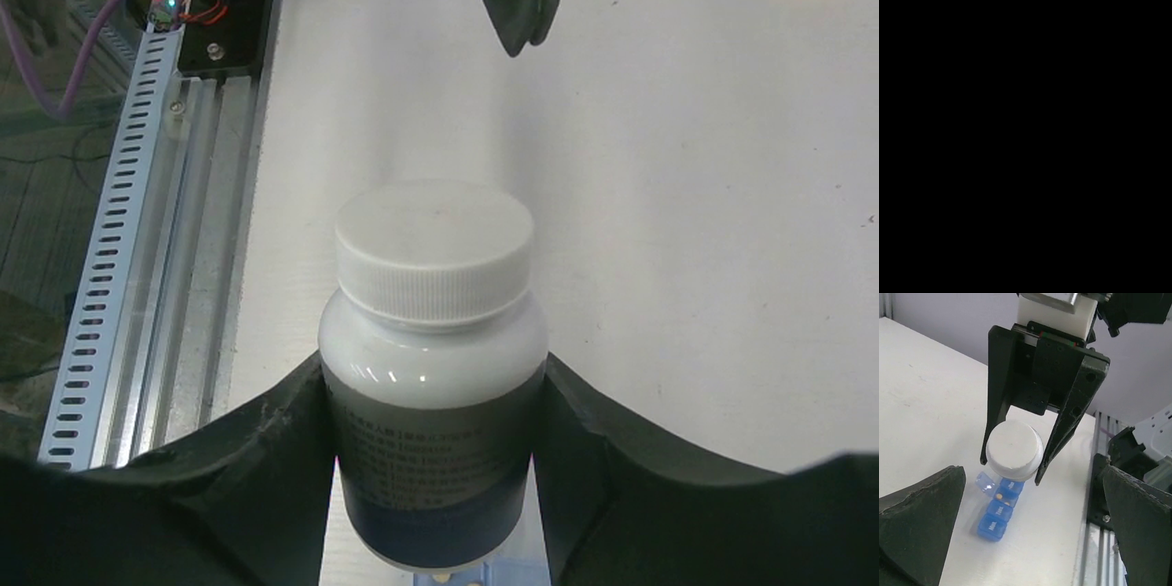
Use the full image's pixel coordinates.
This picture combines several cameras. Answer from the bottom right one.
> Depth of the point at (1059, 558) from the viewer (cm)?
Approx. 37.7 cm.
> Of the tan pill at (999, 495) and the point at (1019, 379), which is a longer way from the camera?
The tan pill at (999, 495).
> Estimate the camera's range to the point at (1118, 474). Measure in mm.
Approx. 121 mm.
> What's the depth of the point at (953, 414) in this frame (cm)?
Approx. 52.8 cm.
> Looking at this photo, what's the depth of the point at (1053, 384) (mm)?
Approx. 224 mm.
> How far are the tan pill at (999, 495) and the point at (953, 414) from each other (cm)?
Approx. 22.1 cm.
